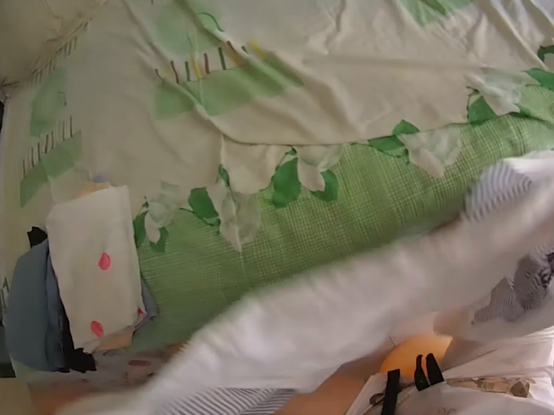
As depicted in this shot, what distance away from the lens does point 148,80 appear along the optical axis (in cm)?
64.5

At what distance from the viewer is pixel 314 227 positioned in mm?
457

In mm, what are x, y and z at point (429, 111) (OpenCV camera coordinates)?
(208, -131, 417)

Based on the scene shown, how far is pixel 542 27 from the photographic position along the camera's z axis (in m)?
0.364

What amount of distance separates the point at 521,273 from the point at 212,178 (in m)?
0.453

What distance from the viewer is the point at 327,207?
45.5 cm

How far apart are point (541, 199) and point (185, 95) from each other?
2.009 ft

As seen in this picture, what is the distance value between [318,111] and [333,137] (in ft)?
0.172

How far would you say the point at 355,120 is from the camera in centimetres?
45.9

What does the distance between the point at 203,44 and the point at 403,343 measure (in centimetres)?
83.0

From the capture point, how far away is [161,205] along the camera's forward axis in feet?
1.831

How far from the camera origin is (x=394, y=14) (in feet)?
1.571

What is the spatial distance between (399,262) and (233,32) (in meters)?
0.625

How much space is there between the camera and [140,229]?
0.562 meters

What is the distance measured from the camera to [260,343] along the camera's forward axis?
0.424ft

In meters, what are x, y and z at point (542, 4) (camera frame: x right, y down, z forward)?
(0.449, -0.347, 0.367)

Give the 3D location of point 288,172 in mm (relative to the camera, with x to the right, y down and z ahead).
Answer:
(16, -50, 482)
